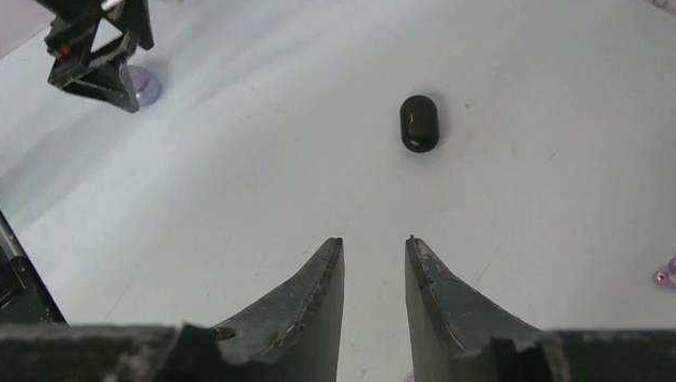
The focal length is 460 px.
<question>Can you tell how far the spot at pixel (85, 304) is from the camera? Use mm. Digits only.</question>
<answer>481</answer>
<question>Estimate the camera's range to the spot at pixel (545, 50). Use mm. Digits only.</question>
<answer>506</answer>
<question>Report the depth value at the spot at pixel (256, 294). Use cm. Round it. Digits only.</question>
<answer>45</answer>
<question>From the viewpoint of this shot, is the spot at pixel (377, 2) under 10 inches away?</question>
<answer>No</answer>
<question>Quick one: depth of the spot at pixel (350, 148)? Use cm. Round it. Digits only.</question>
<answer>50</answer>
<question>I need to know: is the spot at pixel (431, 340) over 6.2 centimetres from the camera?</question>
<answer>Yes</answer>
